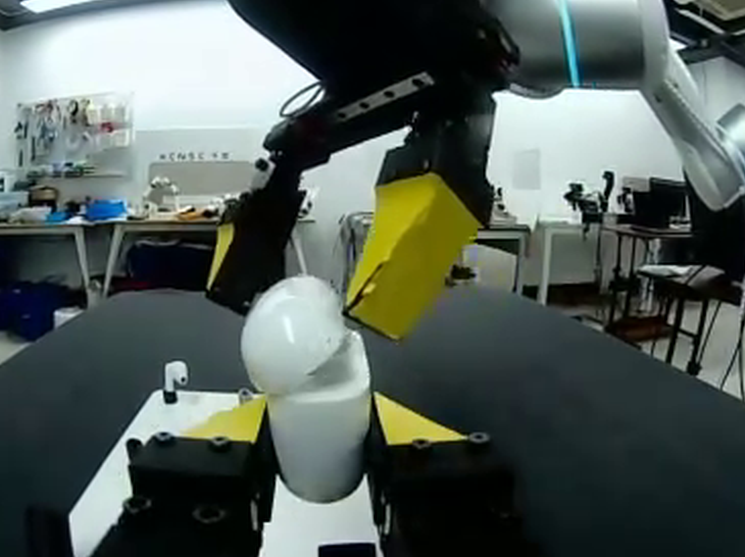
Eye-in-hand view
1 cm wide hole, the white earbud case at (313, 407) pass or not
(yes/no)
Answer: No
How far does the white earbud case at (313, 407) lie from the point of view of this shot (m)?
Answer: 0.095
